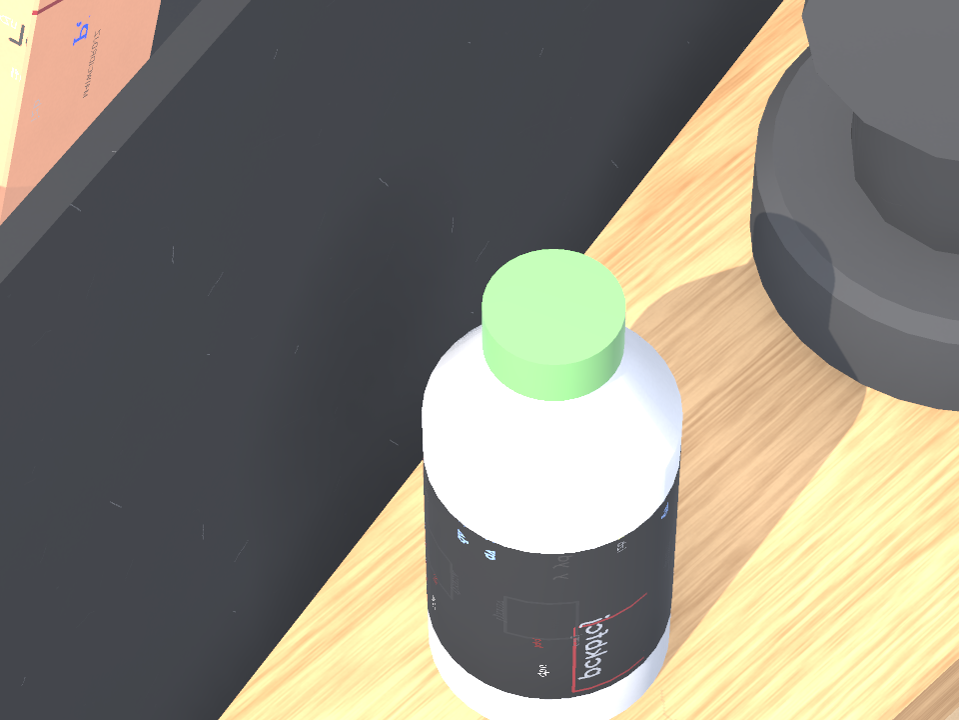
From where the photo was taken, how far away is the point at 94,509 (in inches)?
32.54

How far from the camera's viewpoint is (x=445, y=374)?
0.883 meters

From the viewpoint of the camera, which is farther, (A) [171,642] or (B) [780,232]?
(B) [780,232]

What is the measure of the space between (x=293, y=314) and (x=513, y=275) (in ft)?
0.160

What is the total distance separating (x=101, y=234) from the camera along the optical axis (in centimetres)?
77.0

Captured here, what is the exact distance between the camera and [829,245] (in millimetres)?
979

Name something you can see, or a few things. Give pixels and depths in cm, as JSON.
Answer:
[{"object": "bottle", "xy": [550, 498], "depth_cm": 86.8}]

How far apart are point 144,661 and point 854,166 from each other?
0.223 metres

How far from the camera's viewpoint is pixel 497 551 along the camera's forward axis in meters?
0.884

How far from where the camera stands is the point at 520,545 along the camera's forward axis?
2.886 ft

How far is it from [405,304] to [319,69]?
0.373 ft

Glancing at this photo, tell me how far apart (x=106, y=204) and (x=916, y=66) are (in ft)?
0.717

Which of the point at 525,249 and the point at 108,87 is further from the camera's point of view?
the point at 525,249

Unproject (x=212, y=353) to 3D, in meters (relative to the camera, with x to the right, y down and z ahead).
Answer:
(-0.055, -0.001, 0.843)

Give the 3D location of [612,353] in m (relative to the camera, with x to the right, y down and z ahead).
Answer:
(0.028, -0.001, 0.854)

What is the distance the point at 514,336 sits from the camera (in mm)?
851

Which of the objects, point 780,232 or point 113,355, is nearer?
point 113,355

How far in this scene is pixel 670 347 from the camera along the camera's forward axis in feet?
3.297
